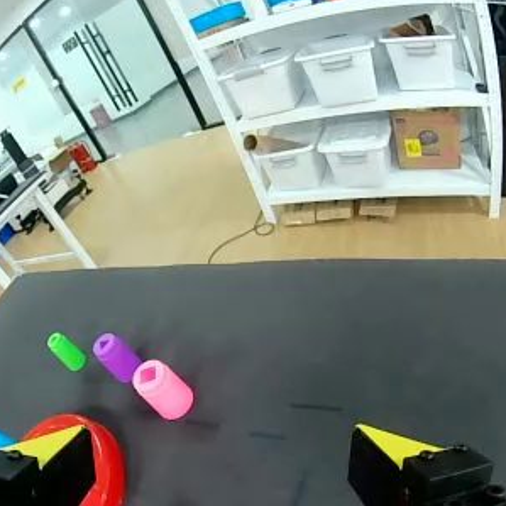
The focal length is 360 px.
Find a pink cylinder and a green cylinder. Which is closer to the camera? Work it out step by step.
Pink cylinder: pixel (158, 385), depth ≈ 30.6 cm
Green cylinder: pixel (60, 344), depth ≈ 41.8 cm
Compare the depths: 30.6 < 41.8
Answer: pink cylinder
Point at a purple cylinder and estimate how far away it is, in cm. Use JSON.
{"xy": [112, 352], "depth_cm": 36.6}
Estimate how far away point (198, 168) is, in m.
2.66
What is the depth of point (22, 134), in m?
3.84
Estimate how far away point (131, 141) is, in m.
3.71
